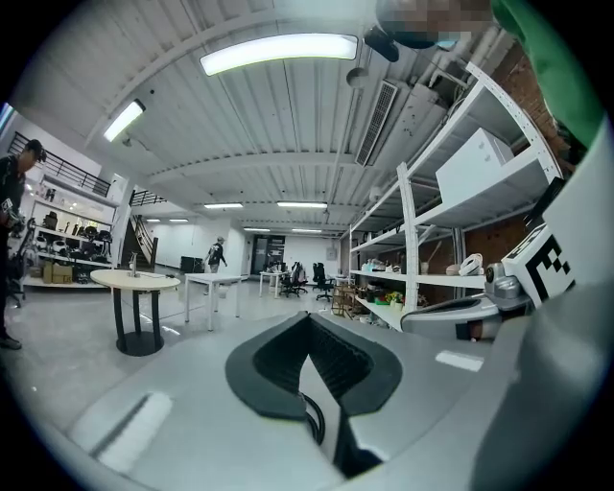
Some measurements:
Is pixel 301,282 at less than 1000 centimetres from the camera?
Yes

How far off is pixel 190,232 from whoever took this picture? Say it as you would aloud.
Four hundred seventy-one centimetres

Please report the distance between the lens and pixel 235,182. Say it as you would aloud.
Three hundred twelve centimetres

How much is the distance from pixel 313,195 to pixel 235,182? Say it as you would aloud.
One hundred ninety-six centimetres

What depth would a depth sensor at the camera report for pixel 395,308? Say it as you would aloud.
One hundred forty-two centimetres

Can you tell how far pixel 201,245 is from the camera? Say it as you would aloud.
Four hundred seventy centimetres

